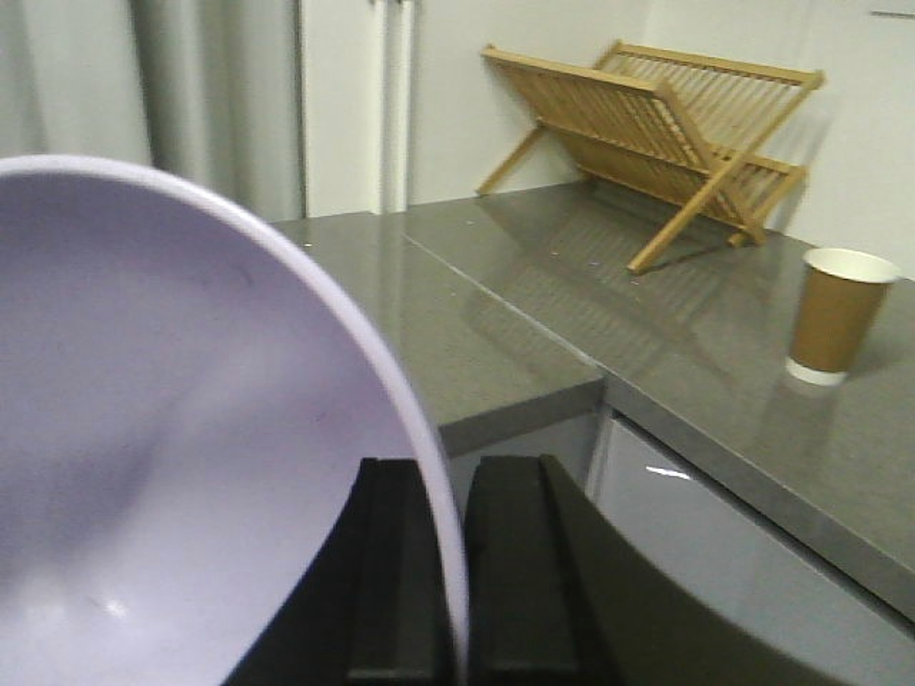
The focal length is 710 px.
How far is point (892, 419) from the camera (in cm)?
72.2
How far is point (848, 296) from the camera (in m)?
0.72
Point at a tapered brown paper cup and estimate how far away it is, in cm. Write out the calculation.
Location: (847, 285)
Endpoints: (831, 385), (853, 252)
Apparent size = √((853 − 831)² + (385 − 252)²) = 135 px
Physical size ≈ 14.4 cm
Distance = focal length × physical size / apparent size = 710 × 14.4 / 135 = 75.7 cm
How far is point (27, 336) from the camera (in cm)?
14.6
